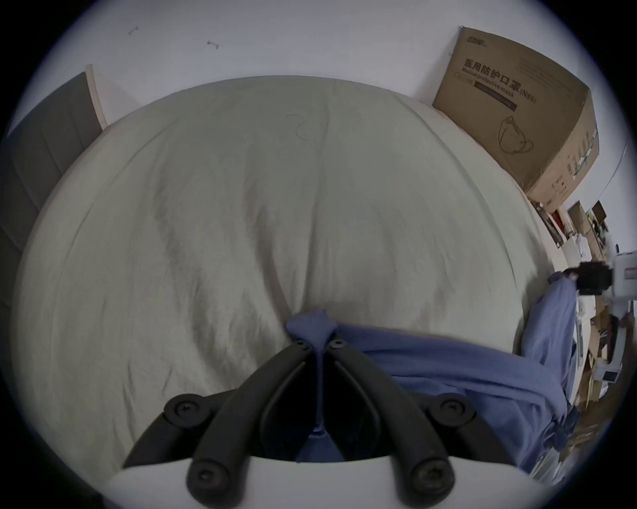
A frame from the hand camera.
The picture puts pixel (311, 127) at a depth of 20.2cm.
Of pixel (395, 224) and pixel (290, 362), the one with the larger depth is pixel (395, 224).
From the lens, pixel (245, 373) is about 7.5cm away.
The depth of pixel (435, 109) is 53.2cm.
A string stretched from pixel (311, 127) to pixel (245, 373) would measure 25.4cm.
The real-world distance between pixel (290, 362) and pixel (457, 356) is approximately 11.0cm.
